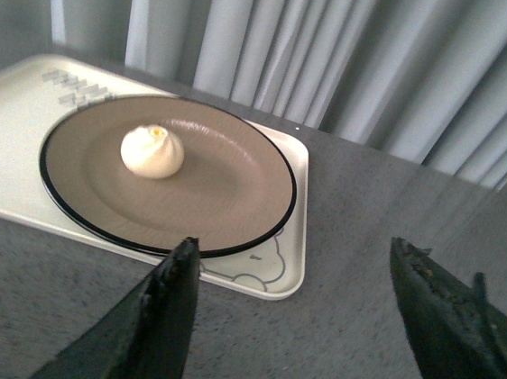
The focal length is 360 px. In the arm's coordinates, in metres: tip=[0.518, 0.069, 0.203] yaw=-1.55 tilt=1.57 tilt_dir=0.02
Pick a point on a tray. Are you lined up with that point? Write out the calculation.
Tray: at (20, 102)
Where the gripper would land, going straight down: below the picture
Error right in the picture ~ -0.257 m
Error up in the picture ~ 0.317 m
Picture right, in the arm's axes = (cos(yaw), sin(yaw)) = (cos(-1.55), sin(-1.55)) = (0.021, -1.000)
Picture up, in the arm's axes = (-sin(yaw), cos(yaw)) = (1.000, 0.021)
Move = error right * picture right + error up * picture up = -0.257 * (0.021, -1.000) + 0.317 * (1.000, 0.021) = (0.312, 0.264) m
Target = tip + move = (0.518, 0.069) + (0.312, 0.264) = (0.830, 0.333) m
Length of the move = sqrt(0.312**2 + 0.264**2) = 0.409 m
Lined up (within 0.02 m)? 0.409 >= 0.02, so no
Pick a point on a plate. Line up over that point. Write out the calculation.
Plate: at (230, 196)
Where the gripper would land, going straight down: below the picture
Error right in the picture ~ 0.001 m
Error up in the picture ~ 0.221 m
Picture right, in the arm's axes = (cos(yaw), sin(yaw)) = (cos(-1.55), sin(-1.55)) = (0.021, -1.000)
Picture up, in the arm's axes = (-sin(yaw), cos(yaw)) = (1.000, 0.021)
Move = error right * picture right + error up * picture up = 0.001 * (0.021, -1.000) + 0.221 * (1.000, 0.021) = (0.221, 0.004) m
Target = tip + move = (0.518, 0.069) + (0.221, 0.004) = (0.739, 0.073) m
Length of the move = sqrt(0.221**2 + 0.004**2) = 0.221 m
Lined up to begin with (within 0.02 m)? 0.221 >= 0.02, so no
